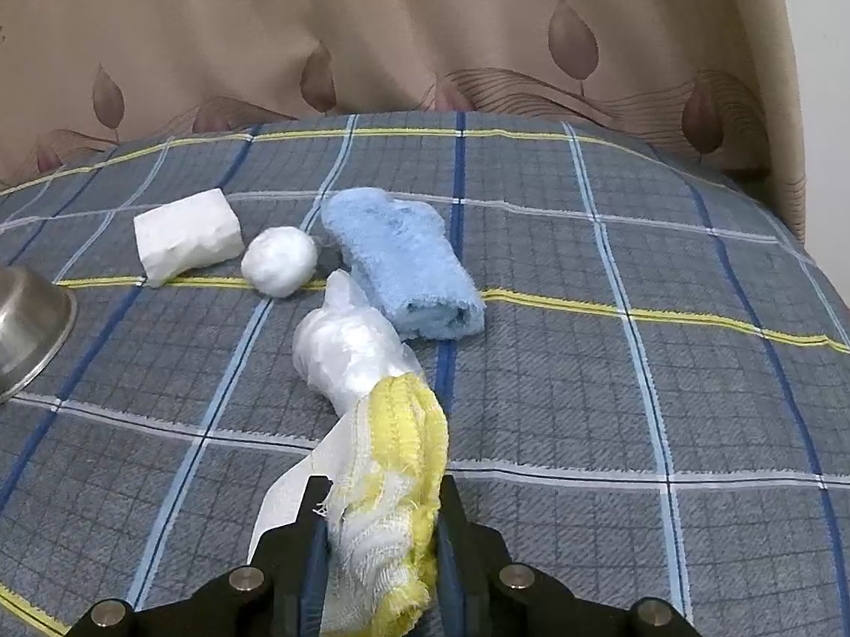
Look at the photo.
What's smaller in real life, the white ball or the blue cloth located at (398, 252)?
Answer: white ball
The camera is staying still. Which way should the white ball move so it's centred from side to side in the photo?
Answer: right
